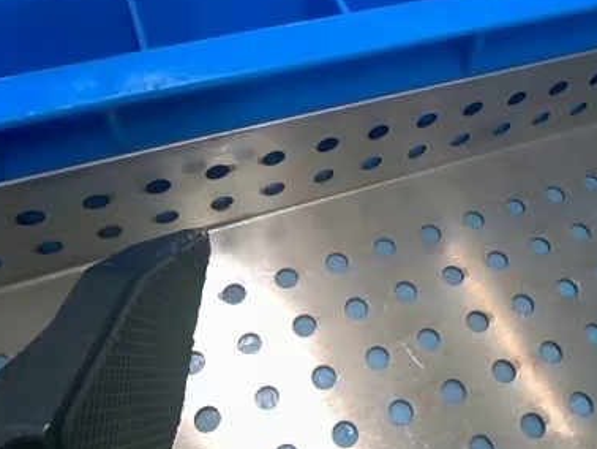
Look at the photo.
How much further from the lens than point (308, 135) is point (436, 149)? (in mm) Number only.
29

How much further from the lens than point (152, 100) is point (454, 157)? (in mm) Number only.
54

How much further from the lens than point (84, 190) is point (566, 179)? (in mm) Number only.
48

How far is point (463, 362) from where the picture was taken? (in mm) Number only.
180

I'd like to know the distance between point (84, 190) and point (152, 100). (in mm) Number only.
30

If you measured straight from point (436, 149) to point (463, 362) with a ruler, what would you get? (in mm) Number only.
70

